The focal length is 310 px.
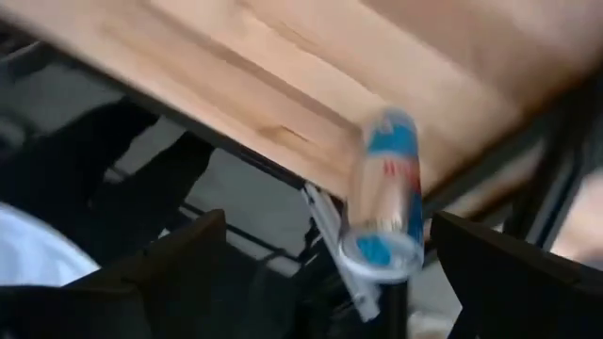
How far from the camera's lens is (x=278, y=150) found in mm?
326

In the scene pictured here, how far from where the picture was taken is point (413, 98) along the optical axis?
24.8cm

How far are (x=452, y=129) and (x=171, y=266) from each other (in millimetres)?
248

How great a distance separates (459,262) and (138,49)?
12.44 inches

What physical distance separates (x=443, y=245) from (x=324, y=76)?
191mm

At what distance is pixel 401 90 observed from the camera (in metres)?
0.246

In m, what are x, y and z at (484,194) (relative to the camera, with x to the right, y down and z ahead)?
(0.167, 0.023, 0.285)

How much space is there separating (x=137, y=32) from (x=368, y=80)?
0.696 feet

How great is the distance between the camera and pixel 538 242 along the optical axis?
0.202 m

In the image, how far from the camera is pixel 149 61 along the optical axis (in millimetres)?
291

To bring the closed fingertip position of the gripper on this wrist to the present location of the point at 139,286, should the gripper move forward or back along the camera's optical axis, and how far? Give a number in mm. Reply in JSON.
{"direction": "back", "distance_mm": 51}

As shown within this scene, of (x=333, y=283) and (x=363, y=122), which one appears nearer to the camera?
(x=363, y=122)

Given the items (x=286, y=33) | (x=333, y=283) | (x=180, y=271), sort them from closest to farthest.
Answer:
(x=180, y=271), (x=286, y=33), (x=333, y=283)

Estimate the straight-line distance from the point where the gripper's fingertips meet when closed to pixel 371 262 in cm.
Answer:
10.0

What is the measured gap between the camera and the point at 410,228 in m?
0.185

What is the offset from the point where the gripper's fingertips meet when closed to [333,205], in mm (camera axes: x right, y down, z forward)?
(19, 22, 234)

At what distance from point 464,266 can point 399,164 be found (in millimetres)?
129

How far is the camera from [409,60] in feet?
0.753

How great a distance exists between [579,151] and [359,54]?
0.161m

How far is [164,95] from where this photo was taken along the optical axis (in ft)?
1.032

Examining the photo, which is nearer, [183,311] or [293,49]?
[183,311]

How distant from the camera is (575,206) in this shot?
276 millimetres

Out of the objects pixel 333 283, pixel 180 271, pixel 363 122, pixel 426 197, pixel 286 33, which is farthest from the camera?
pixel 333 283

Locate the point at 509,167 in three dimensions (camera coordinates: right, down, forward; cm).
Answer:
(16.5, -0.2, 24.7)

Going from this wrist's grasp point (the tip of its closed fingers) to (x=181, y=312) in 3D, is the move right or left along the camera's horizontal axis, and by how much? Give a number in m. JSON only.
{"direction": "left", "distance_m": 0.042}

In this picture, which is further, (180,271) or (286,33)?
(286,33)

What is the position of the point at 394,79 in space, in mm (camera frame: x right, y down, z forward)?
(69, -71, 242)
